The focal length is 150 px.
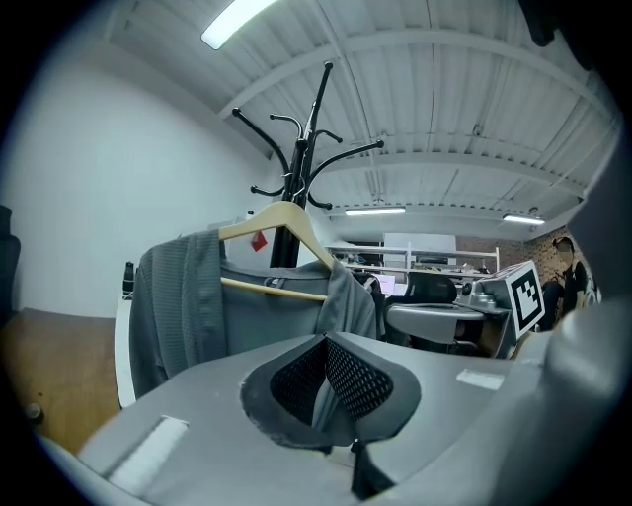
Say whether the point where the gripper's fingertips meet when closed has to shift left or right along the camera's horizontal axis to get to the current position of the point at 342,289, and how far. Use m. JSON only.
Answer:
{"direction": "right", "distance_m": 0.035}

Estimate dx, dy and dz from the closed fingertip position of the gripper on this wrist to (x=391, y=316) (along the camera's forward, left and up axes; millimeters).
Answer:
(38, -72, -13)

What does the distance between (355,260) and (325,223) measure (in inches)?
45.77

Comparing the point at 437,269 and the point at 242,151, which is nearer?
the point at 242,151

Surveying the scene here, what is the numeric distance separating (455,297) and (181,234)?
6.784 feet

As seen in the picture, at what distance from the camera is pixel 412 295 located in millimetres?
663

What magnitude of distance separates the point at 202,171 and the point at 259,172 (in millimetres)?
773

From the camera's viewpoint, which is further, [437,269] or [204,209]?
[437,269]

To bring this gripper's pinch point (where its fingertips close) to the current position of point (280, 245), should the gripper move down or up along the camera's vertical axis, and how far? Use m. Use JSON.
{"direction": "up", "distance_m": 0.076}

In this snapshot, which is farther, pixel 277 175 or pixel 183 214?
pixel 277 175

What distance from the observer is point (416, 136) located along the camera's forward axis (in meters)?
1.310

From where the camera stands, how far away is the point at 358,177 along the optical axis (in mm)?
2346

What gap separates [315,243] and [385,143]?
2.104m

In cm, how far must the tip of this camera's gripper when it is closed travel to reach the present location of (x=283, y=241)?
22.2

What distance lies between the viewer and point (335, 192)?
2.937 metres

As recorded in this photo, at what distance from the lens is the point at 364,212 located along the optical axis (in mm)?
2747

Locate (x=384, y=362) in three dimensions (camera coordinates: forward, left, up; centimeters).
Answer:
(6.3, -3.4, -5.4)

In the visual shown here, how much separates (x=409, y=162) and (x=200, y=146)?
2.407 metres

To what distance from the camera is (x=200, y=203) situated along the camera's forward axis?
1.184 meters

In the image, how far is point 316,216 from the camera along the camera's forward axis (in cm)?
318.4

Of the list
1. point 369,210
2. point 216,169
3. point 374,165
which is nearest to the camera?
point 216,169

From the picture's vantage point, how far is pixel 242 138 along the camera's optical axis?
144.7 cm

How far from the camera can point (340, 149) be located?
1812 mm

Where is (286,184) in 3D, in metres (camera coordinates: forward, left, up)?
(0.313, 0.071, 0.163)

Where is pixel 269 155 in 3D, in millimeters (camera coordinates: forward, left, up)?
(1878, 723, 1476)

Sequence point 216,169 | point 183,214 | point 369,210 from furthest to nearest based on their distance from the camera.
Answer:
1. point 369,210
2. point 216,169
3. point 183,214

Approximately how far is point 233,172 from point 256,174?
341 mm
